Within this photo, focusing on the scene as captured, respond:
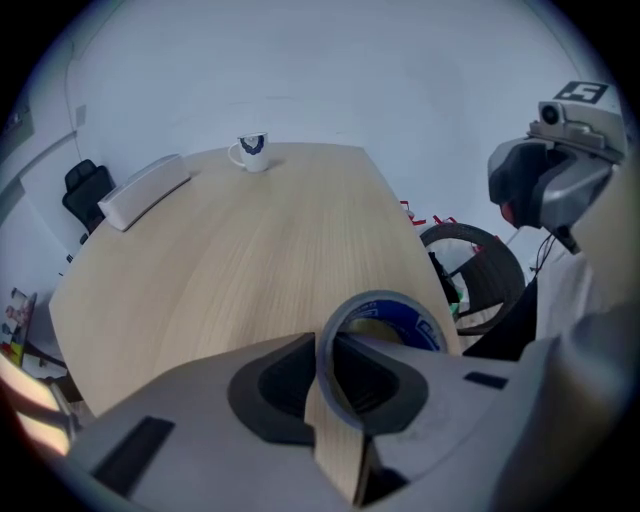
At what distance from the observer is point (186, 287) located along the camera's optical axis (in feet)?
0.47

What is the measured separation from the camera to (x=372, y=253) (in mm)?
191

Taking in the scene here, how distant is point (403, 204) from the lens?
0.76m

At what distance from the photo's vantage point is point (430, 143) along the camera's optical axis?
1.834ft

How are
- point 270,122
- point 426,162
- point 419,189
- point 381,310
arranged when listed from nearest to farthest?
point 381,310 < point 270,122 < point 426,162 < point 419,189

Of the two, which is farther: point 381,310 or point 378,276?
point 378,276

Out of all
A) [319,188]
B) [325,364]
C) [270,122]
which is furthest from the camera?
[270,122]

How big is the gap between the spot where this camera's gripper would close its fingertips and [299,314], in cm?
3.9

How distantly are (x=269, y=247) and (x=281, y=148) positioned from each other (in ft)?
1.89

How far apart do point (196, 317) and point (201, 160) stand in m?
0.73

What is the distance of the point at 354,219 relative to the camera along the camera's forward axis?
0.24 metres

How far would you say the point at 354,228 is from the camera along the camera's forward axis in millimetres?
221

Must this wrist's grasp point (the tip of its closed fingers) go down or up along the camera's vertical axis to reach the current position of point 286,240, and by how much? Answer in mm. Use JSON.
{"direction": "up", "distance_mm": 75}

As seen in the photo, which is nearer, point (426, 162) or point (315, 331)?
point (315, 331)

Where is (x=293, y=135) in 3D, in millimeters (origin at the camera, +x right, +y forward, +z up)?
(-136, 609, 588)

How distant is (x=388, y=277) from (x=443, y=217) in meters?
1.07

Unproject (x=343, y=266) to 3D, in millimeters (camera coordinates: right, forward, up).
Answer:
(26, 176, -12)

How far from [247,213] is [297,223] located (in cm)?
9.2

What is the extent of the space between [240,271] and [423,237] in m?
0.80

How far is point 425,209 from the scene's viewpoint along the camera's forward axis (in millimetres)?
846

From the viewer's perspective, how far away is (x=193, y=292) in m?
0.14

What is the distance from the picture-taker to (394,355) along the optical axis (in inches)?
2.52

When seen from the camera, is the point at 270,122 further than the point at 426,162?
No

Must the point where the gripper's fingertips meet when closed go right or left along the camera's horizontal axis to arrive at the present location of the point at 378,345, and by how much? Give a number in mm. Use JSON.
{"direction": "right", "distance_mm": 26}

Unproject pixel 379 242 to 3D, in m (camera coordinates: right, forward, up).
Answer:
(0.082, 0.205, 0.020)

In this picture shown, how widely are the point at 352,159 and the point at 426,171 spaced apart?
0.54 meters

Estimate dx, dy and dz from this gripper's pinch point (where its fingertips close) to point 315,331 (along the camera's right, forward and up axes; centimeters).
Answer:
(-1.3, 1.7, -1.4)
